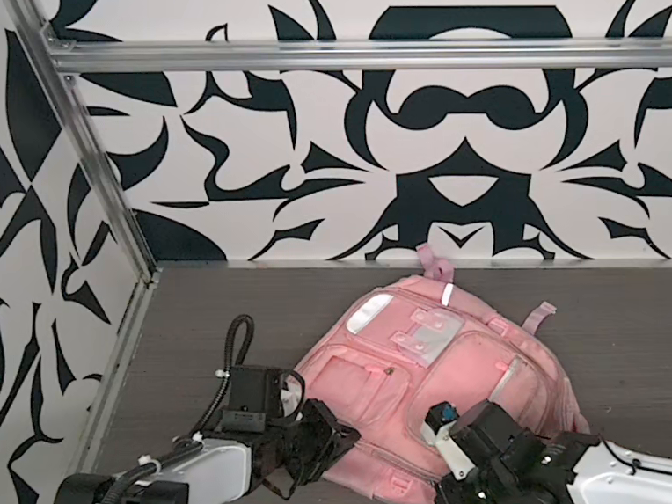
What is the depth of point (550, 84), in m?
1.019
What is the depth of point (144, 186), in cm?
115.3
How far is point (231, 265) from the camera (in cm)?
128.6
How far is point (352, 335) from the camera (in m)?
1.044
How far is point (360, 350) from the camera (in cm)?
101.6
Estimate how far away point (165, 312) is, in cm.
120.8
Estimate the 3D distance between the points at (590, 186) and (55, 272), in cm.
87.5
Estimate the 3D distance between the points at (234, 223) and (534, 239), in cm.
55.5
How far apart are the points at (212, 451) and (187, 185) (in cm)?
66.8
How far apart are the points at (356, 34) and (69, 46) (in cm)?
40.1
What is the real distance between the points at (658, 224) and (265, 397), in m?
0.813
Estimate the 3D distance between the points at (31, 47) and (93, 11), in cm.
10.1
